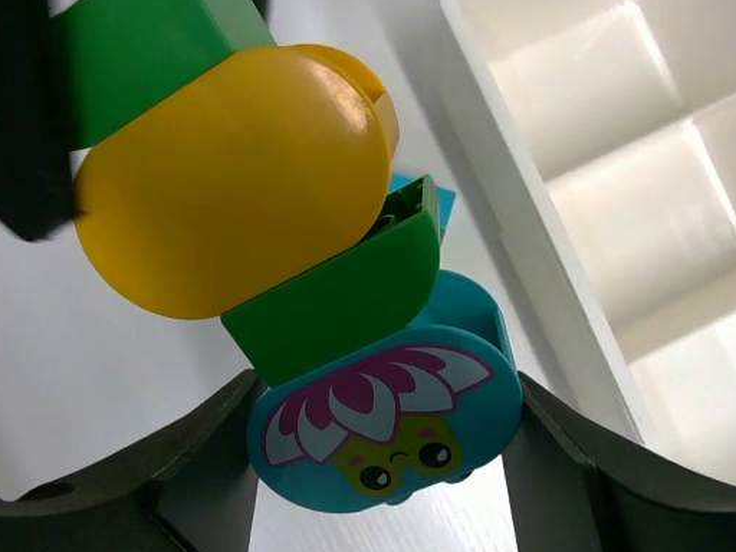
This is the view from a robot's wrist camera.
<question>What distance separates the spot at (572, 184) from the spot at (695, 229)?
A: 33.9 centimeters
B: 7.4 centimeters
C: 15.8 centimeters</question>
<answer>B</answer>
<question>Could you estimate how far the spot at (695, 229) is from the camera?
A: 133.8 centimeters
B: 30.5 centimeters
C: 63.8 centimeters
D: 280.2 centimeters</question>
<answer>B</answer>
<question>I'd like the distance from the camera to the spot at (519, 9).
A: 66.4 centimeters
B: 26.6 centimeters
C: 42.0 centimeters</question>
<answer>B</answer>
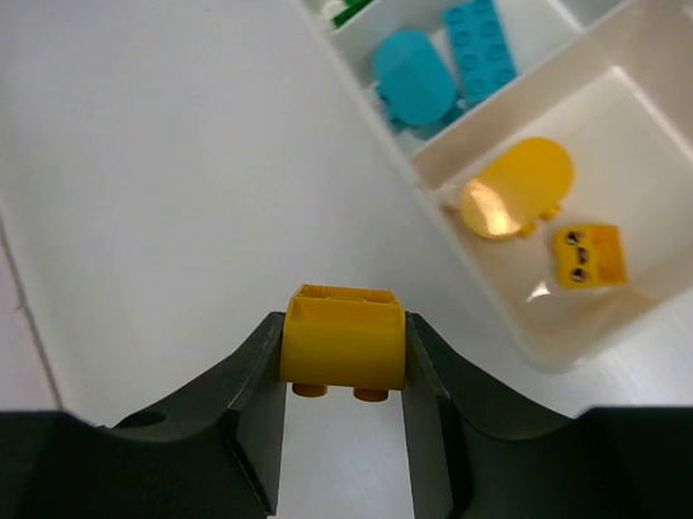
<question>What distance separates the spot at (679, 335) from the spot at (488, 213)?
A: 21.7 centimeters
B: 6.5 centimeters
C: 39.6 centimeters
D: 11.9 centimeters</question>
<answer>D</answer>
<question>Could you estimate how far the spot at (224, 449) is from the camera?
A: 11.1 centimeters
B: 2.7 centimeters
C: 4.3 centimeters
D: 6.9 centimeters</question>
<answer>D</answer>
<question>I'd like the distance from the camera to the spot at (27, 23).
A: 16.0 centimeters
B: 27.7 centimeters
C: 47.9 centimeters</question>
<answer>C</answer>
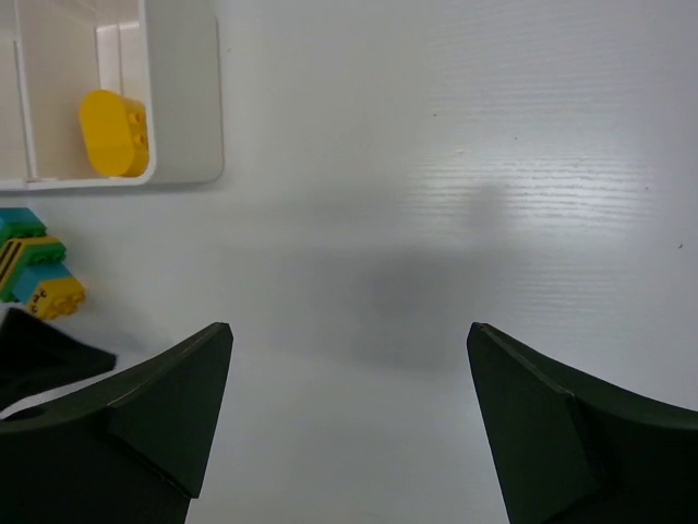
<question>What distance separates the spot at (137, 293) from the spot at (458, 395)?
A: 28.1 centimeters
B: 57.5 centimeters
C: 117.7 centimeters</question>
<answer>A</answer>
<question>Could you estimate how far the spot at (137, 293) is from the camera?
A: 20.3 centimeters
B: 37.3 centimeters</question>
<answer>B</answer>
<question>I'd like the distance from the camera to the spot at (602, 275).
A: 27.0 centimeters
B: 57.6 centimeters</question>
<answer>A</answer>
